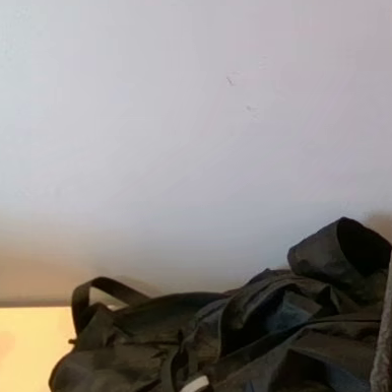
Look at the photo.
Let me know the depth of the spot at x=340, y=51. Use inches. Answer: ~22.6 inches
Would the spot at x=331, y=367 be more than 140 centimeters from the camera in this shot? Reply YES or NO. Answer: NO
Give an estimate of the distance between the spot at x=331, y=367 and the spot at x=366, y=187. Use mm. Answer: ~200 millimeters
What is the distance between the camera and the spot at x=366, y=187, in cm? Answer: ~67.3 centimeters
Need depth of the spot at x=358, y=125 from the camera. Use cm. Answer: ~62.3 centimeters
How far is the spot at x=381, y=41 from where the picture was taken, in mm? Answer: ~558 millimeters
